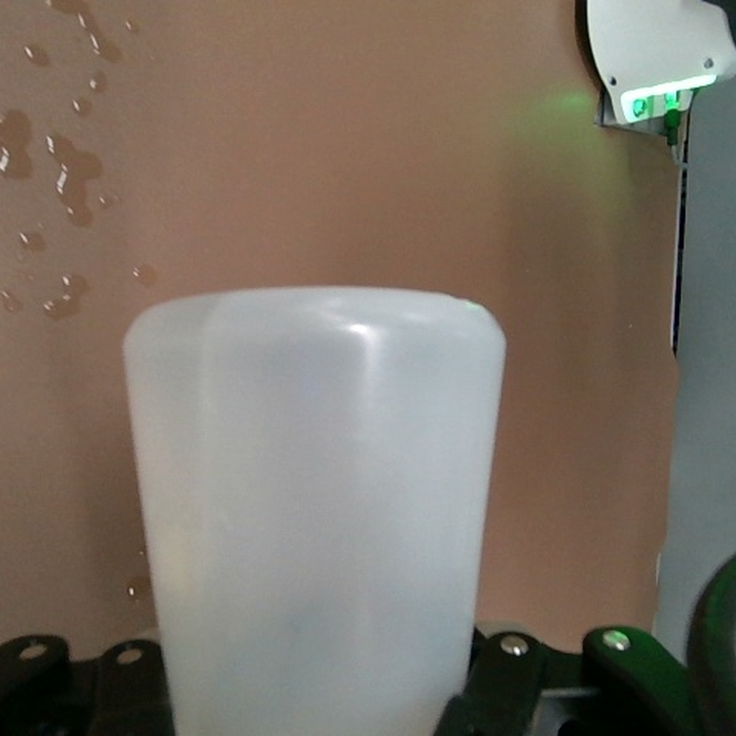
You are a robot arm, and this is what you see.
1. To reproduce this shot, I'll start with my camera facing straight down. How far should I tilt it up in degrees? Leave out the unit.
42
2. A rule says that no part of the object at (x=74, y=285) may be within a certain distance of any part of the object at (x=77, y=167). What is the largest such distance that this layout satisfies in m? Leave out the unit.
0.023
